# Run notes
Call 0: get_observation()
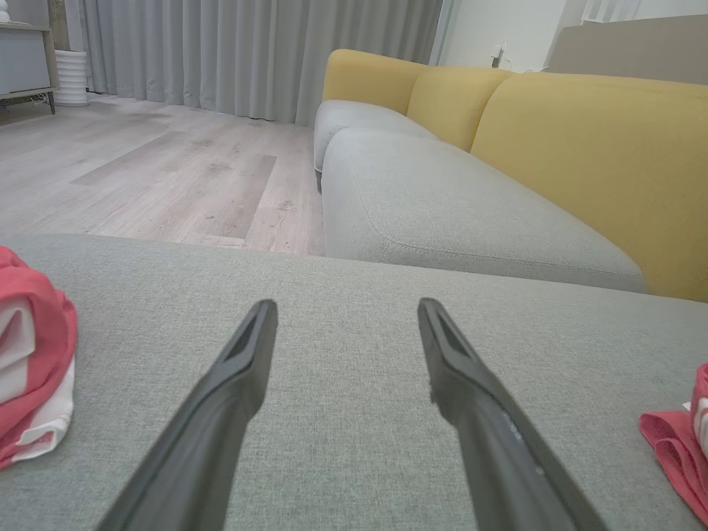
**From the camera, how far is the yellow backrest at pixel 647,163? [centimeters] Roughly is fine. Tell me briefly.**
Estimated at 76 centimeters.

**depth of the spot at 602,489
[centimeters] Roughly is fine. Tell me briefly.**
Maybe 19 centimeters.

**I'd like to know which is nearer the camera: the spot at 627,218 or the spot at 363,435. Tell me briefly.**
That's the spot at 363,435.

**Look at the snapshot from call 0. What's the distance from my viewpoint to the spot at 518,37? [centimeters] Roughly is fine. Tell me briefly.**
189 centimeters.

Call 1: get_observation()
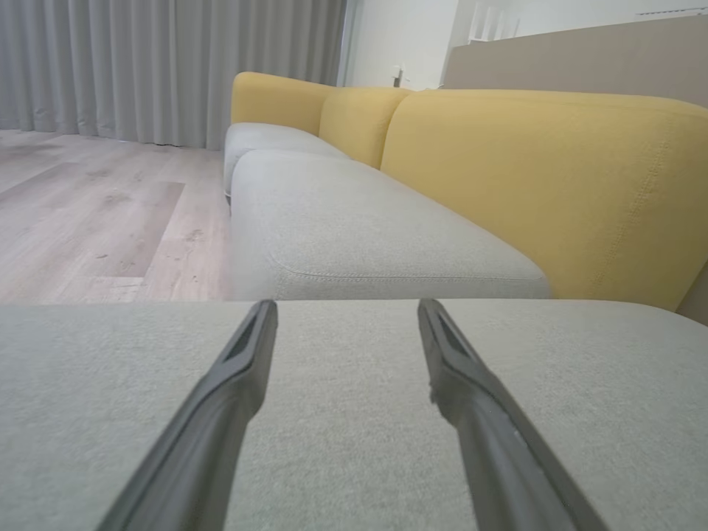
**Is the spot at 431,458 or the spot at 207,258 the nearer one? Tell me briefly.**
The spot at 431,458 sits closer.

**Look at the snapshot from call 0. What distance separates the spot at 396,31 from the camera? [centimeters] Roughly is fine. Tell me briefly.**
It's 315 centimeters away.

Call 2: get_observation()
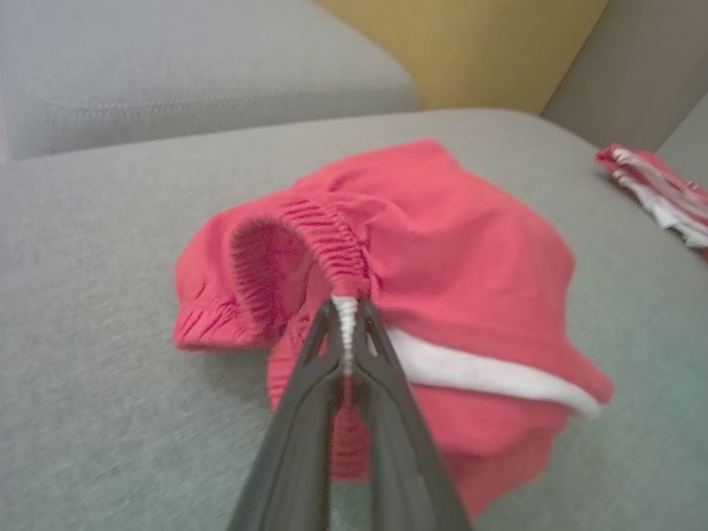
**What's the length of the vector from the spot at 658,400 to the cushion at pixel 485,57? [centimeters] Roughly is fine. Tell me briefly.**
My estimate is 56 centimeters.

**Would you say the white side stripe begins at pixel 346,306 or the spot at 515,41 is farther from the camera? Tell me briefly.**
The spot at 515,41 is further.

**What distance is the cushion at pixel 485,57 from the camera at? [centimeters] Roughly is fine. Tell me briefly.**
Close to 59 centimeters.

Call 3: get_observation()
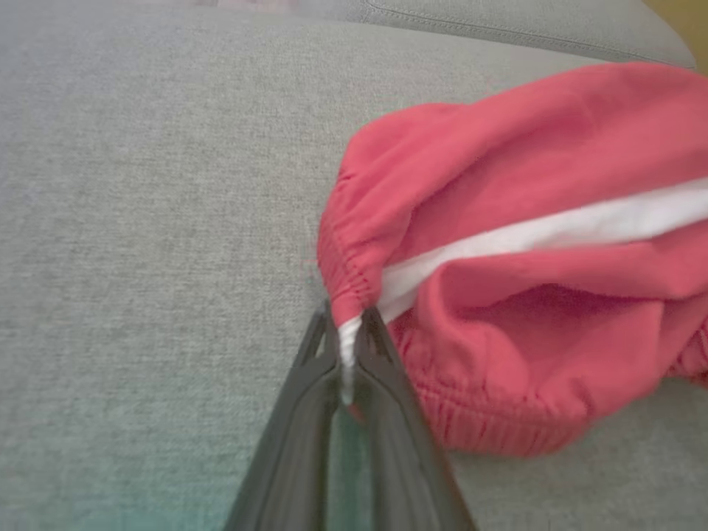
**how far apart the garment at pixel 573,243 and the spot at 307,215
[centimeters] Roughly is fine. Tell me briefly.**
Around 8 centimeters, point to point.

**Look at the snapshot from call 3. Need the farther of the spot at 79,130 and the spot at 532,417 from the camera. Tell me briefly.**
The farther one is the spot at 79,130.

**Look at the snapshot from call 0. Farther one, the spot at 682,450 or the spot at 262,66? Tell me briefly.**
The spot at 262,66 lies farther out.

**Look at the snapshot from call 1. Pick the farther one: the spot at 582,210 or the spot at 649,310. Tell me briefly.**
Farther: the spot at 582,210

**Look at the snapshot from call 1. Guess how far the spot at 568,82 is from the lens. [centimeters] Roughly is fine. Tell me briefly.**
108 centimeters from the camera.

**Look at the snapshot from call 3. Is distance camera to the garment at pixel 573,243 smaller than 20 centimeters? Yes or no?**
yes

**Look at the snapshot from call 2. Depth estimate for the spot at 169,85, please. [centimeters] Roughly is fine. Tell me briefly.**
Approximately 40 centimeters.

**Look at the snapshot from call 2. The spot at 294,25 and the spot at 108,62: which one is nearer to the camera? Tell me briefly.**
Looks like the spot at 108,62.

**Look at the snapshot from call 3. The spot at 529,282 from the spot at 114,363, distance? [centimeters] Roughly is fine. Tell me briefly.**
11 centimeters

